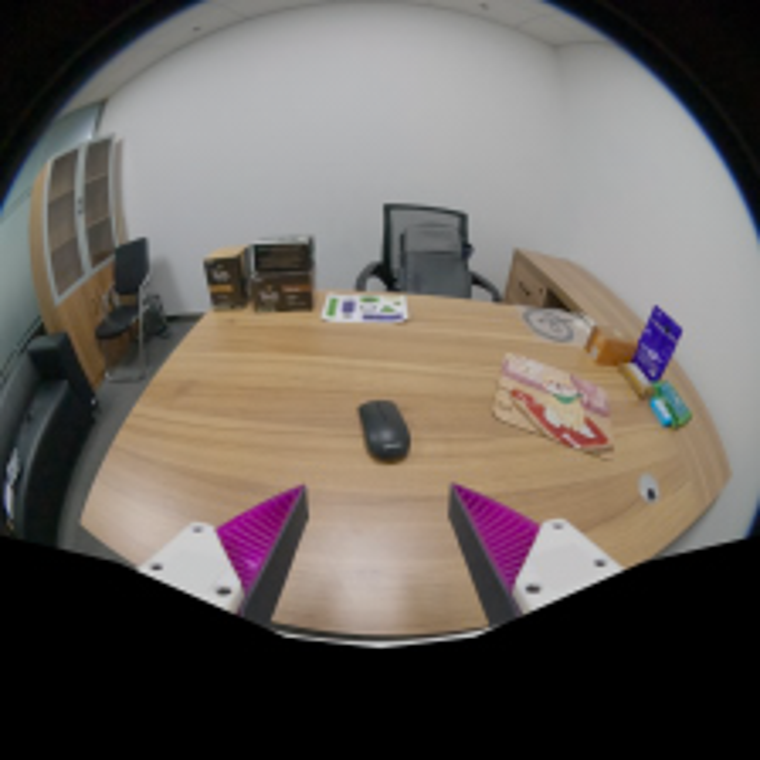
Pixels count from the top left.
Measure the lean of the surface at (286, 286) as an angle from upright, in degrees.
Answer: 4 deg
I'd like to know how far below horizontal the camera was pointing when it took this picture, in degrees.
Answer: 42 deg
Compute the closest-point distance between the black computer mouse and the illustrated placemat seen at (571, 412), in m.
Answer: 0.16 m
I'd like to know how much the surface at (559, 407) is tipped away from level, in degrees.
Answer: 0 deg
